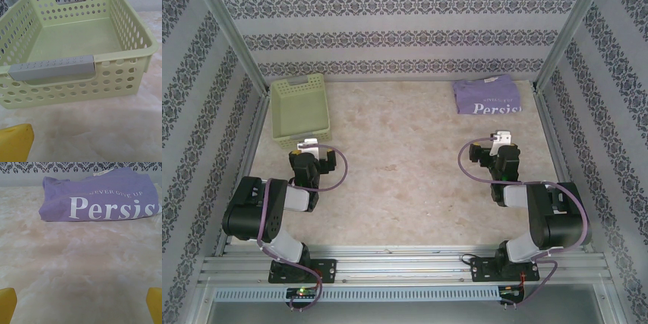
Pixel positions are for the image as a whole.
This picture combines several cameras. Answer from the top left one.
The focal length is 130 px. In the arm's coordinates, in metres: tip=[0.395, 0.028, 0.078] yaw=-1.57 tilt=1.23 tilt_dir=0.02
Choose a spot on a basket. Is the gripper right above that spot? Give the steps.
Basket: at (120, 58)
Going straight down, the gripper lands at: (102, 158)
Gap right in the image ~ 0.021 m
Gap up in the image ~ 0.060 m
Image right, in the arm's axes = (cos(yaw), sin(yaw)) = (cos(-1.57), sin(-1.57)) = (0.001, -1.000)
Image up, in the arm's axes = (-sin(yaw), cos(yaw)) = (1.000, 0.001)
Move = gap right * image right + gap up * image up = 0.021 * (0.001, -1.000) + 0.060 * (1.000, 0.001) = (0.060, -0.021) m
New position = tip + move = (0.395, 0.028) + (0.060, -0.021) = (0.455, 0.007) m
Length of the move = sqrt(0.060**2 + (-0.021)**2) = 0.064 m
Lined up (within 0.02 m)? 0.064 >= 0.02, so no
